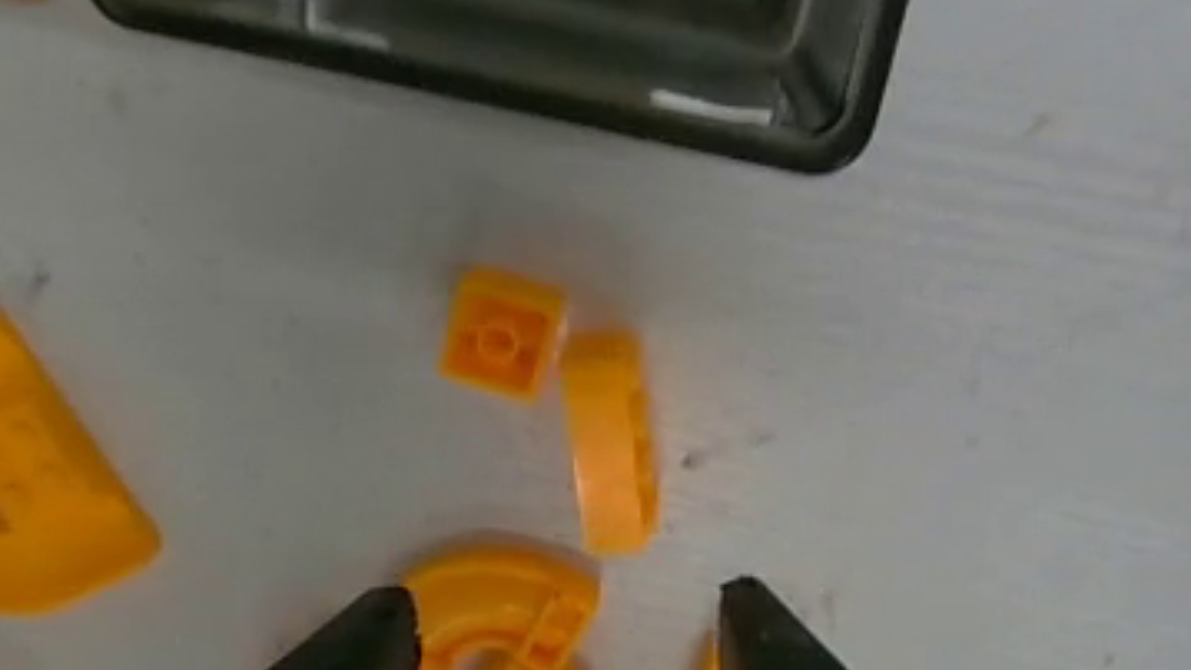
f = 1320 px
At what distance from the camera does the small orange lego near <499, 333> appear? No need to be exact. 201 mm
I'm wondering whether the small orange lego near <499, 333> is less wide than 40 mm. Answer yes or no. yes
